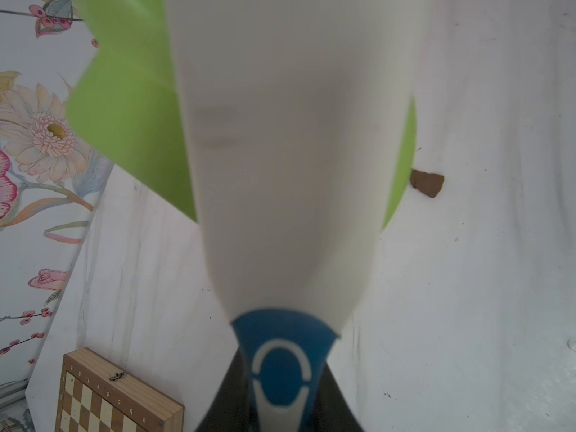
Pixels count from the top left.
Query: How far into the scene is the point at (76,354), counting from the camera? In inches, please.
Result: Approx. 14.5 inches
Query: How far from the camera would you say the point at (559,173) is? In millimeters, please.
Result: Approx. 160 millimeters
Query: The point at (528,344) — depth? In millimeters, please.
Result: Approx. 162 millimeters
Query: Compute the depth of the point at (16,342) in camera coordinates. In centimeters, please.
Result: Approx. 46.3 centimeters
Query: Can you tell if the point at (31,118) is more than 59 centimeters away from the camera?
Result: No
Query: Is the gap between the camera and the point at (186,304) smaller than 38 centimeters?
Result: Yes
